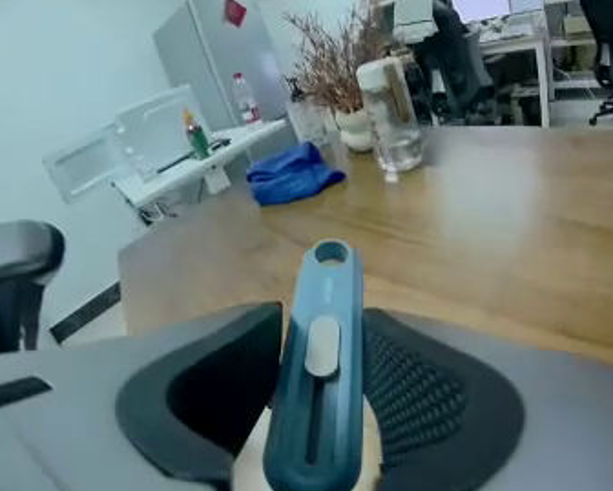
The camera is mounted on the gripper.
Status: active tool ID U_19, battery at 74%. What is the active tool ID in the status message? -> The active tool ID is U_19.
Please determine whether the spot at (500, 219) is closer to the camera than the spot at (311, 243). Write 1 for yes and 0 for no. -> 1
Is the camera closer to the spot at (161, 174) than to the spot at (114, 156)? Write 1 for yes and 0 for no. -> 1
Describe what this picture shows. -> A gripper holds a blue utility knife in front of a wooden table with a blue cloth, a clear container and a vase of dried branches on it, in an office-like room.
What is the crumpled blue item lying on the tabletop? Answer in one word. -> Cloth
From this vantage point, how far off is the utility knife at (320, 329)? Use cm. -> 11.9 centimetres.
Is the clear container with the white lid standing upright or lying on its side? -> Standing upright
